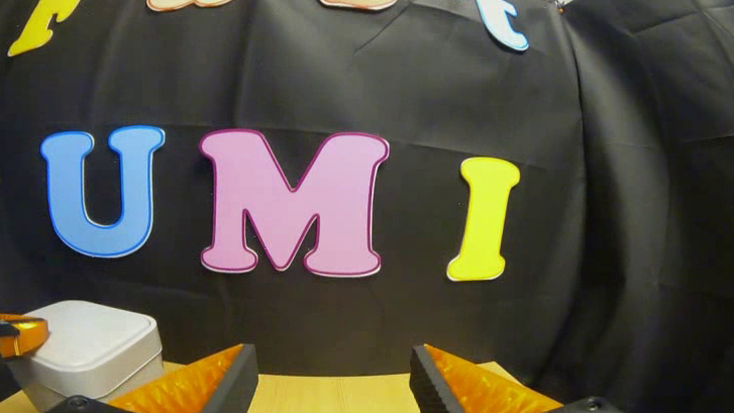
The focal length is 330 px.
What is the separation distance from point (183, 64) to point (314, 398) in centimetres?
81.5

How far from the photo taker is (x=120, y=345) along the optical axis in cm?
25.3

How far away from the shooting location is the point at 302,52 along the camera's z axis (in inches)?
21.04

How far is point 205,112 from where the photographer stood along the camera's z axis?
502 millimetres

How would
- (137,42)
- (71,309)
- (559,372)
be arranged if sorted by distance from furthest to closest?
(559,372), (137,42), (71,309)

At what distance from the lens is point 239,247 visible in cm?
53.6

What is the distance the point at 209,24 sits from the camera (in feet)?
1.596

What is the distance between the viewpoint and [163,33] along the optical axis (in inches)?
18.34

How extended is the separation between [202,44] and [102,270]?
565mm

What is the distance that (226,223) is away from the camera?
0.526 metres

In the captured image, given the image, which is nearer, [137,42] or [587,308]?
[137,42]

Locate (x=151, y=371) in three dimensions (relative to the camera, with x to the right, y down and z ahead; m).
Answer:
(-0.272, 0.243, 0.291)

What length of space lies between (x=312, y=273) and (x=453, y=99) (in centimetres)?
47.9

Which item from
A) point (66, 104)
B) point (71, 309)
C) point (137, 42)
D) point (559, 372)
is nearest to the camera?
point (71, 309)

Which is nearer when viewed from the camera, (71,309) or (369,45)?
(71,309)

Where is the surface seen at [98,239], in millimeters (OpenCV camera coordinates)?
(-532, 70, 468)

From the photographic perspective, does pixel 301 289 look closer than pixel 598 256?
Yes

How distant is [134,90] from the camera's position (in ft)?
1.517

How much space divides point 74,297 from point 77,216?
225mm

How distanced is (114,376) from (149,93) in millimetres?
549

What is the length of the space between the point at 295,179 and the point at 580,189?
0.694 meters

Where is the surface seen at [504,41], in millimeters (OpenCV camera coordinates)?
(352, -457, 636)

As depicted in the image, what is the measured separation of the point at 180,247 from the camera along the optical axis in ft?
1.693
